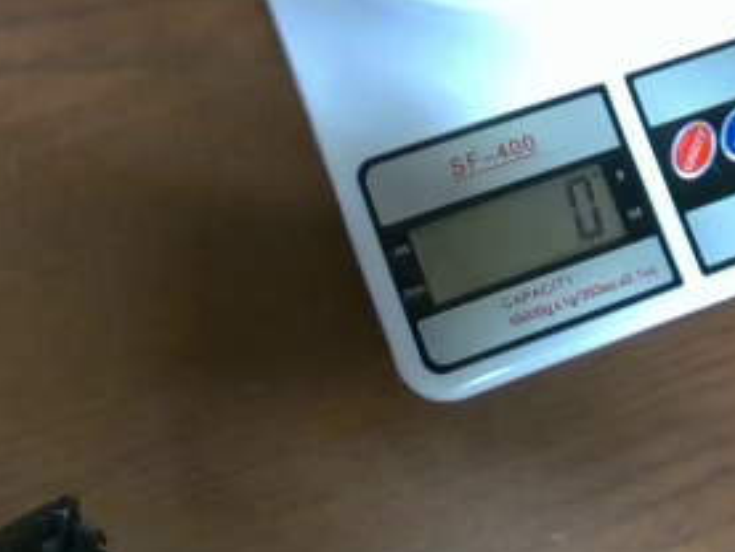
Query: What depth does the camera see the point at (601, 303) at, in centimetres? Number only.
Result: 20.9
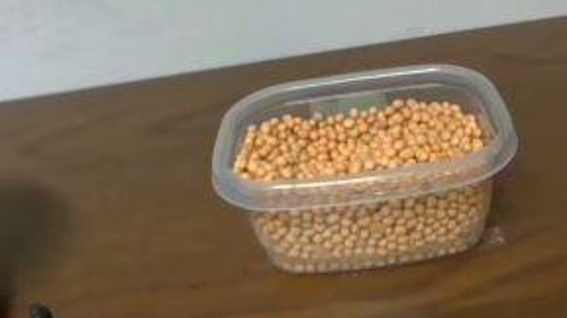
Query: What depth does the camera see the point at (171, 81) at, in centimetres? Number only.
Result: 62.0
